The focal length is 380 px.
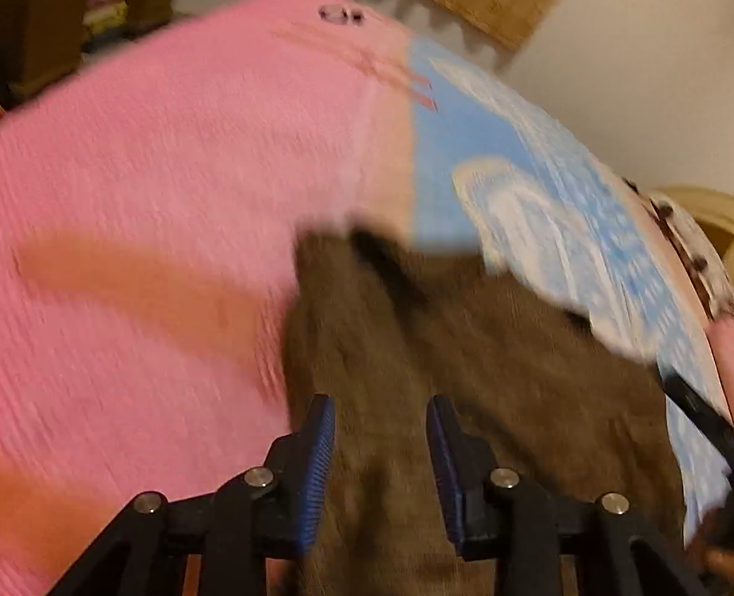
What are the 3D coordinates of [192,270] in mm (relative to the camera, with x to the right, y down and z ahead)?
(-84, -14, 167)

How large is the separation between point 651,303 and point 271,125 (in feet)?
2.042

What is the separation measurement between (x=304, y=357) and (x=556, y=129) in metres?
1.121

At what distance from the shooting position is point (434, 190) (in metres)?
0.325

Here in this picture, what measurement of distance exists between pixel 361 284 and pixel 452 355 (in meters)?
0.070

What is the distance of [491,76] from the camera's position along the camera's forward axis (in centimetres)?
95.0

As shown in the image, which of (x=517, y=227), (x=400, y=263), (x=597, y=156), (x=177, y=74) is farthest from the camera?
(x=597, y=156)

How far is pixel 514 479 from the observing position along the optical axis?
0.242 feet

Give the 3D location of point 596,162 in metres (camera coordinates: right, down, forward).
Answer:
(0.745, -0.450, 1.009)

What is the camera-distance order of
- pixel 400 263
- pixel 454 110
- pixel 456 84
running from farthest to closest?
1. pixel 456 84
2. pixel 454 110
3. pixel 400 263

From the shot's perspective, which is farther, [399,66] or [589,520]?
[399,66]

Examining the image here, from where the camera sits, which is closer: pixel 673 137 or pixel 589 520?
pixel 589 520

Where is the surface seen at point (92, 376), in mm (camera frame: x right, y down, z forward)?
(-109, 30, 117)

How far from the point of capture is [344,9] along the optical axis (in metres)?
0.684

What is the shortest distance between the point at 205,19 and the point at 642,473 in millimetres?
710

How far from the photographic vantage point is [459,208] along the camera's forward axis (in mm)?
329

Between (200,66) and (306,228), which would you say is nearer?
(306,228)

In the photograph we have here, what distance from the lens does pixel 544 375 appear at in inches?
9.66

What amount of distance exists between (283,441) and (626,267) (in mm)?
635

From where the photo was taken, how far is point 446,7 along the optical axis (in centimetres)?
137.2

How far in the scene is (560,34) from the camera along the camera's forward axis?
1395 millimetres

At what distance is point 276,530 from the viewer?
2.51 inches

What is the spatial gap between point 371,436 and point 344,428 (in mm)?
14
